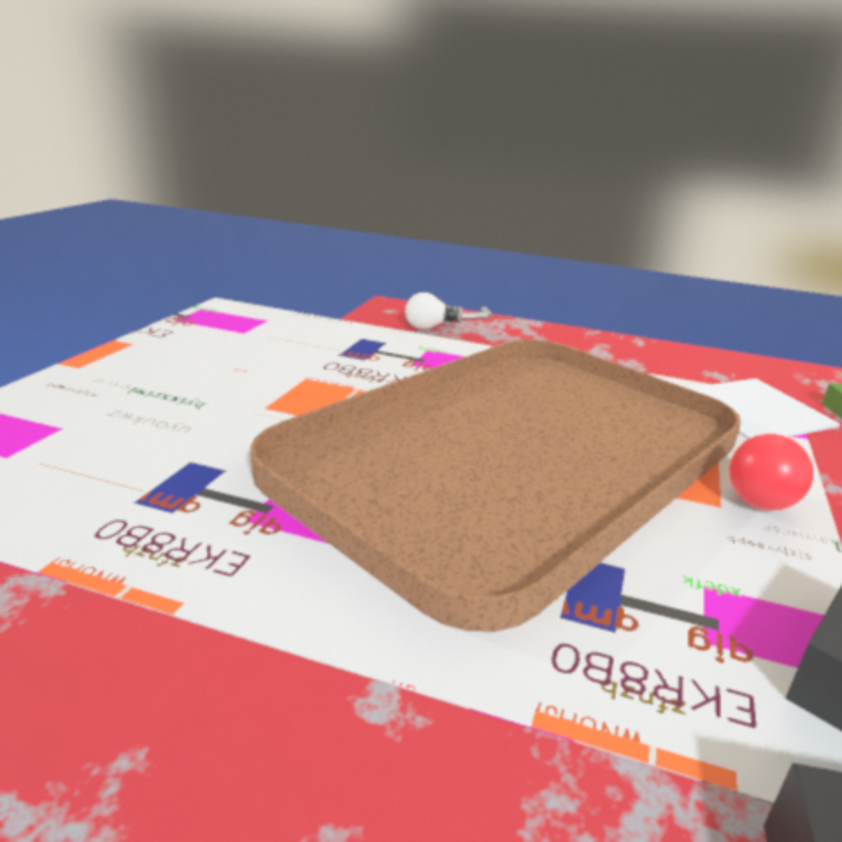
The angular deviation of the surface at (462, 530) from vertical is 90 deg.
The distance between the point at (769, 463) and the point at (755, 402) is 15.1cm.
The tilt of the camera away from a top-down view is 62 deg.
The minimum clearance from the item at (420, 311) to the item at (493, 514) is 6.5cm.
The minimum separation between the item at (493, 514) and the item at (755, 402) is 0.4cm.
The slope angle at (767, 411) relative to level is 0 deg.
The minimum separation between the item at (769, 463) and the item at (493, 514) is 1.4cm.
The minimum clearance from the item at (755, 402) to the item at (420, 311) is 18.2cm.
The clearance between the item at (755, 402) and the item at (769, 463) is 5.4cm.
